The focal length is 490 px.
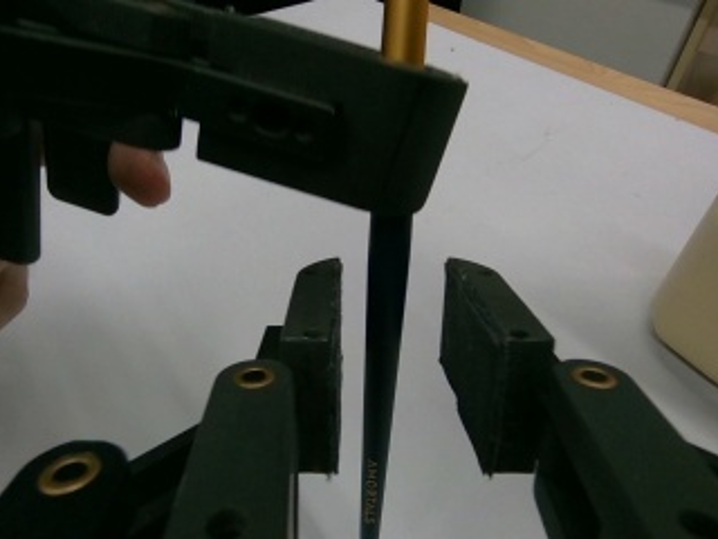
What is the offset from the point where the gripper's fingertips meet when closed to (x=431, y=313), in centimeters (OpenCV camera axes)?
(2.8, 1.4, 12.1)

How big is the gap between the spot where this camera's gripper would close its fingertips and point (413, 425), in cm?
9.8

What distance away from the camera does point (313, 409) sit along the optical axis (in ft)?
0.244

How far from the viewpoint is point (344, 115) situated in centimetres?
7.8

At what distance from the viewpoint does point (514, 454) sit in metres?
0.080

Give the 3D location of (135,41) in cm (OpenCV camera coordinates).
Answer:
(-3.5, -3.6, 7.5)

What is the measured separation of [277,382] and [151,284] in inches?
7.98

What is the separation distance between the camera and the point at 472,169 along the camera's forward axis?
0.323 m

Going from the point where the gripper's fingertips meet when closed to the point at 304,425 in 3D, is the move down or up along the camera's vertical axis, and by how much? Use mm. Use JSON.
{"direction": "down", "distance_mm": 18}

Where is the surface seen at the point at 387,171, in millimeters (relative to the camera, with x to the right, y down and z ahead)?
(5, -16, 80)

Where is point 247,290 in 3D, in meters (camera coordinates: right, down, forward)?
(-0.055, 0.011, 0.243)

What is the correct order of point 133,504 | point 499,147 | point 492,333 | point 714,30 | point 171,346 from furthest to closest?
point 714,30 > point 499,147 > point 171,346 > point 492,333 > point 133,504

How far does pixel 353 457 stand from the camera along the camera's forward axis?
183 millimetres

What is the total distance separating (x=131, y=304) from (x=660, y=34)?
149.9 centimetres

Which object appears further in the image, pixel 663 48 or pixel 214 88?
pixel 663 48

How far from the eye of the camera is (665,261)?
261mm

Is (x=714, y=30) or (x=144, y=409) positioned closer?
(x=144, y=409)

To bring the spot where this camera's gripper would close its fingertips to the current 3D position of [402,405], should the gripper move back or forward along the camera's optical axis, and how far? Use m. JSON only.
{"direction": "forward", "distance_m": 0.086}

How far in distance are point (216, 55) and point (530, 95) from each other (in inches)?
14.86

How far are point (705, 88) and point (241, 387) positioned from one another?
1.834m

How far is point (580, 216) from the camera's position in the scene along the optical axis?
28.7 cm

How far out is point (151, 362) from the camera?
21.2 cm

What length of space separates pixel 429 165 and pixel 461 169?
25.1 cm

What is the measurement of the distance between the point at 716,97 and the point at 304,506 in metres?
1.930

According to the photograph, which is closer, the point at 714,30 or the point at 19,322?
the point at 19,322

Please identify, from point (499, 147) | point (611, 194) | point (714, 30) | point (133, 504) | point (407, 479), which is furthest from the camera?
point (714, 30)

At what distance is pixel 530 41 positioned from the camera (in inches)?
21.12
